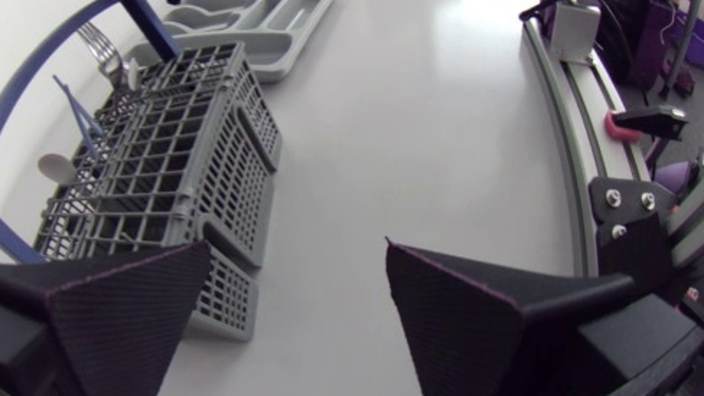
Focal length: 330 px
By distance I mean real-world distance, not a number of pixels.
The distance of point (478, 205) from point (400, 262) is about 18 centimetres.
The distance separating point (251, 359) and point (355, 189) is roughly 17 centimetres.
In the comparison between point (35, 174) and point (251, 359), the closer to the camera is point (251, 359).
